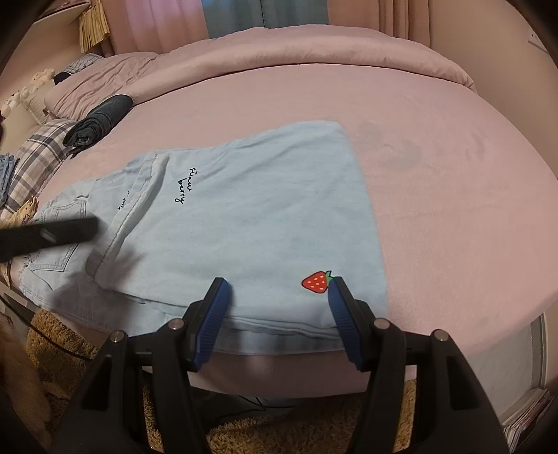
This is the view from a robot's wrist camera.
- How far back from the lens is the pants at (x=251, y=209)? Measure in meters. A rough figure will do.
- Maybe 0.15m.
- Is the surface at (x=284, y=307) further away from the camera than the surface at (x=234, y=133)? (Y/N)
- N
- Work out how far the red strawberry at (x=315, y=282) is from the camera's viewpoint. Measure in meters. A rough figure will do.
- It's roughly 0.12m from the lens.
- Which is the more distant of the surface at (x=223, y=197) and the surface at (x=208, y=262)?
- The surface at (x=223, y=197) is the more distant one.
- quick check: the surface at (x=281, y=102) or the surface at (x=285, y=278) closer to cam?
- The surface at (x=285, y=278) is closer to the camera.
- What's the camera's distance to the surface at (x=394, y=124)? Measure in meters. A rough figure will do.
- Somewhere near 0.23m.
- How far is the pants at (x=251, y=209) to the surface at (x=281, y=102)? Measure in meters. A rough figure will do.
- About 0.24m, straight-line.
